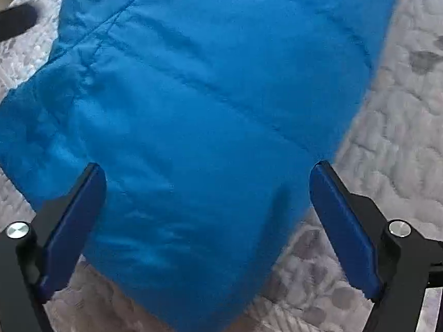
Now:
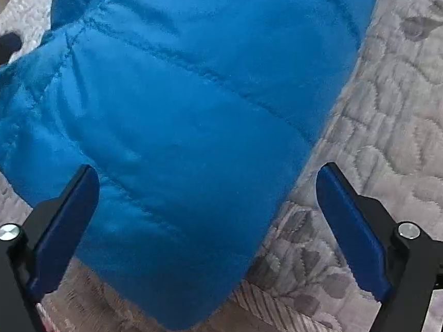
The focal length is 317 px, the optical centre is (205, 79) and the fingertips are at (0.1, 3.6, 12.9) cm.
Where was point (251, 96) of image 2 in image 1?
[273, 125]
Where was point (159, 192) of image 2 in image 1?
[176, 206]
